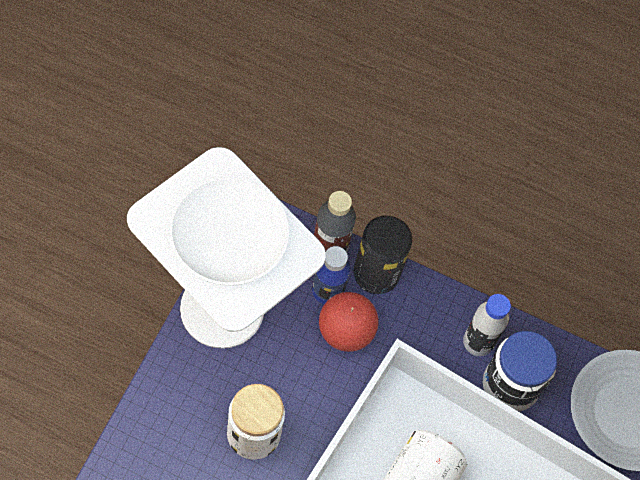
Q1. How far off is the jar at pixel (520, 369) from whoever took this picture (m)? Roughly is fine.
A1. 1.7

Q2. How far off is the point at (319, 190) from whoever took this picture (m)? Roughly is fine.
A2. 2.7

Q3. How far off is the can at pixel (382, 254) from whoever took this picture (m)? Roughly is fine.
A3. 1.7

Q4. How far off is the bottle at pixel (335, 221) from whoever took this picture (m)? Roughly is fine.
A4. 1.8

